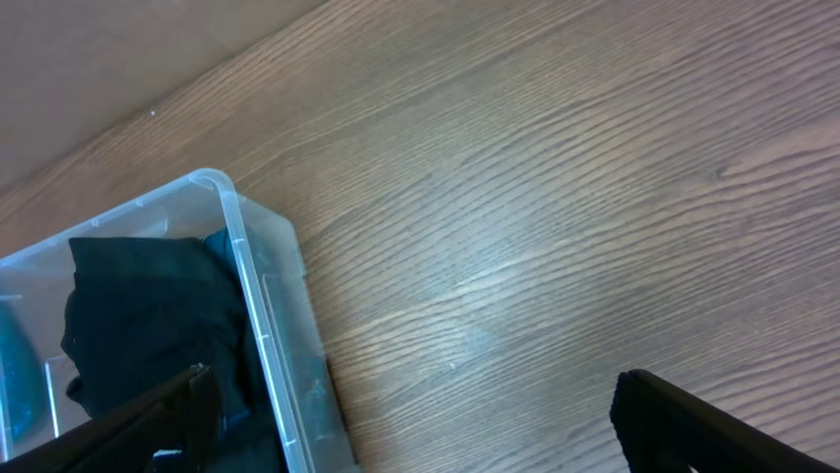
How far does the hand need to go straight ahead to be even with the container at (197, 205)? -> 29 cm.
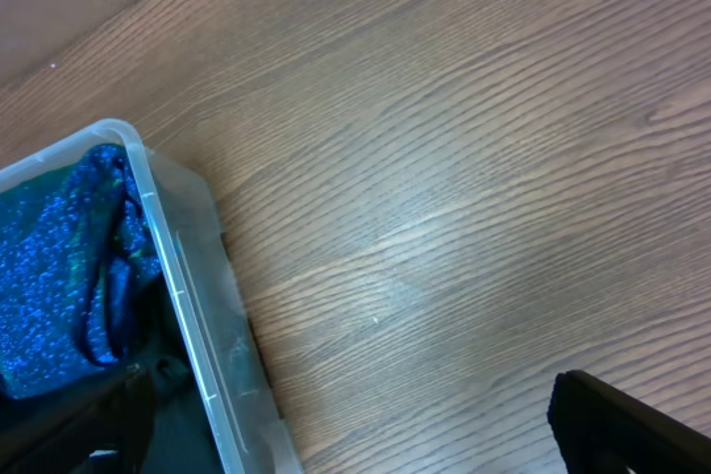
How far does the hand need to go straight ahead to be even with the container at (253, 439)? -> 18 cm.
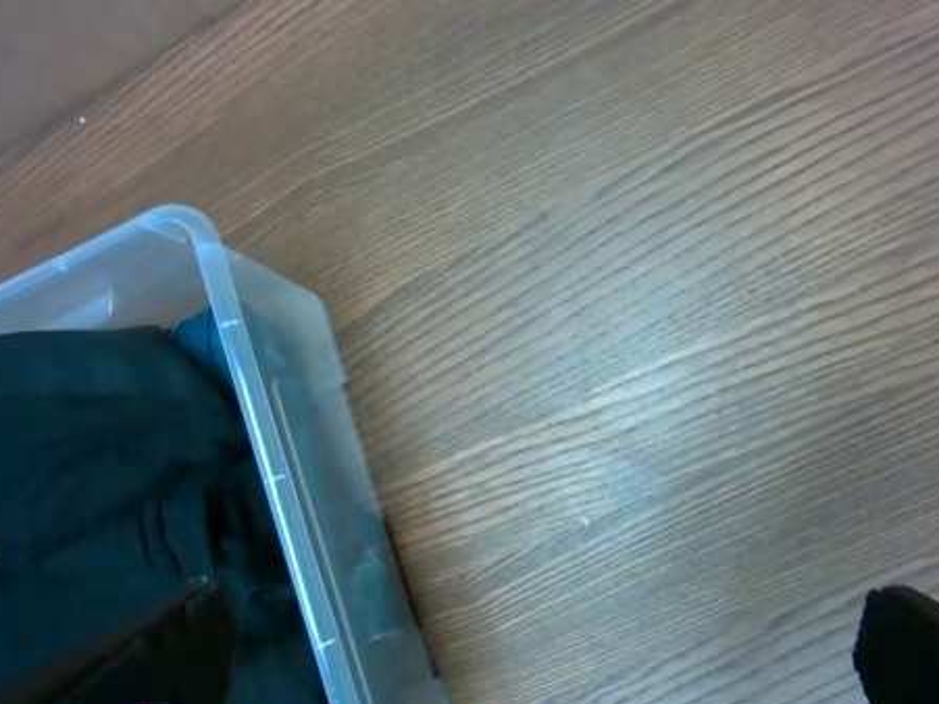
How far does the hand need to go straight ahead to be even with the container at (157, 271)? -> 29 cm.
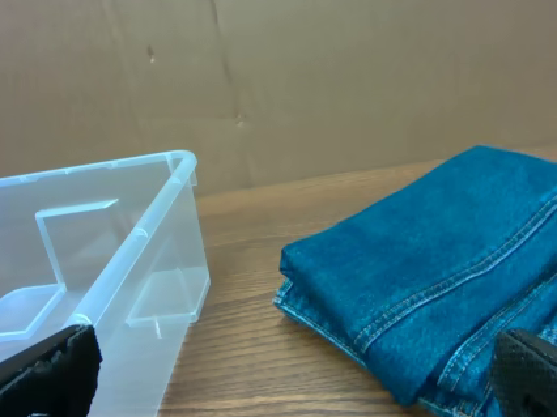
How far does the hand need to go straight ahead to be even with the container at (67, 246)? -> 31 cm.
